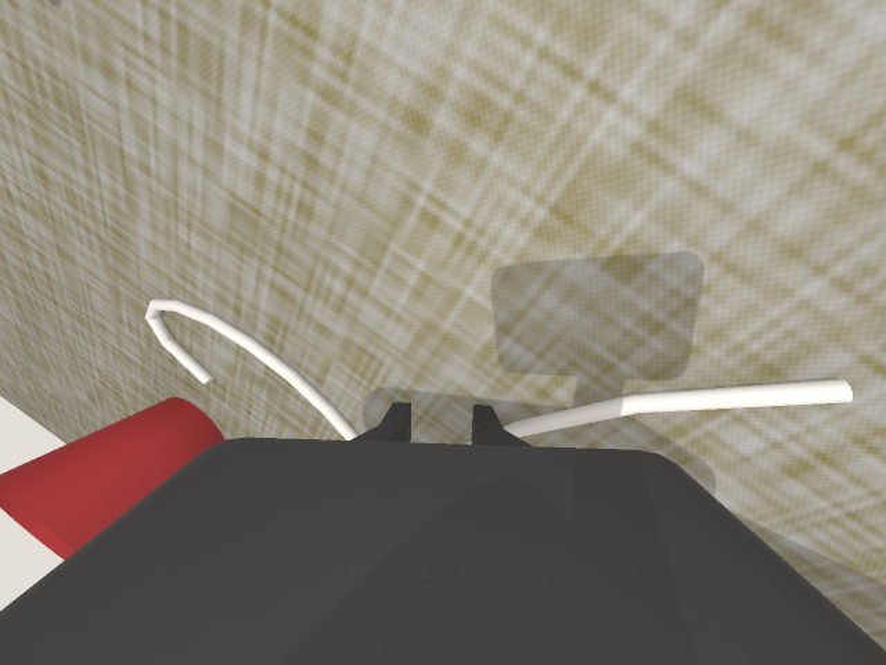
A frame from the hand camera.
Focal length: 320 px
Operator: In the end effector frame, what up/down move lines me up with the cup at (104, 473)?
Robot: down by 4.9cm
Operator: In the end effector frame, what up/down move lines me up with point (57, 110)?
Robot: up by 13.4cm
Operator: In the end effector frame, what up/down move lines me up with point (161, 272)?
Robot: up by 6.1cm
Operator: In the end effector frame, what up/down move lines me up with point (4, 54)?
Robot: up by 15.5cm
Operator: Given the gripper's current pointing direction, how far ahead of the fingertips is the cup at (104, 473)?
Robot: 3.2cm
